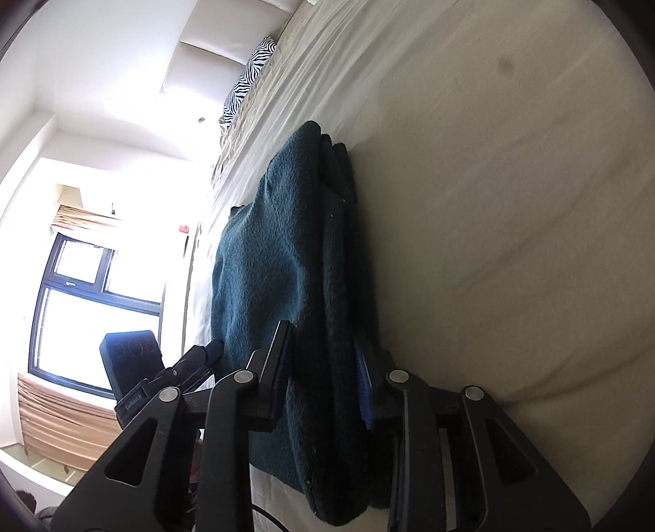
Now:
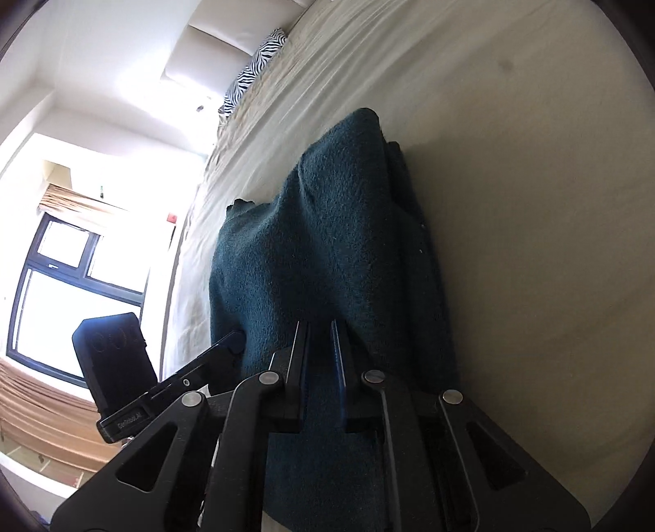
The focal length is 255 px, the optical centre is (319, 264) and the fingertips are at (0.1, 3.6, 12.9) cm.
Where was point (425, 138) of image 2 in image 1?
[364, 136]
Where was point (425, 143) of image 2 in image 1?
[364, 140]
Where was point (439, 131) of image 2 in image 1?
[373, 129]
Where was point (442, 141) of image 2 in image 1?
[374, 137]
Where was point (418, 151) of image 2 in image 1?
[359, 148]
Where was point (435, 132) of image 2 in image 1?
[370, 130]
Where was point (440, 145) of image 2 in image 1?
[373, 140]
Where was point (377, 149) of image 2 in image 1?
[311, 150]
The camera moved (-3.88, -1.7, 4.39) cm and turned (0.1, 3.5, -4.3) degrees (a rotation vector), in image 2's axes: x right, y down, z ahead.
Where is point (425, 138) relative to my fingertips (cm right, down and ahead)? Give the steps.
Match in image 1: (364, 136)
Lens distortion: too large to triangulate
Depth by eye ≈ 14.6 cm
Right of the camera ≈ 7.1 cm
Down from the camera ≈ -8.5 cm
From the fingertips = (right, down, depth) - fingertips = (7.1, -8.5, 14.6) - (0.1, 3.6, 12.9) = (7.0, -12.1, 1.7) cm
Would the fingertips close on that exact spot? no
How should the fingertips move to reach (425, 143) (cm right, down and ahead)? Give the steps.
Match in image 1: (364, 140)
Lens distortion: too large to triangulate
Depth by eye ≈ 14.5 cm
Right of the camera ≈ 7.1 cm
Down from the camera ≈ -8.1 cm
From the fingertips = (right, down, depth) - fingertips = (7.1, -8.1, 14.5) - (0.1, 3.6, 12.9) = (7.0, -11.7, 1.6) cm
Would the fingertips close on that exact spot? no
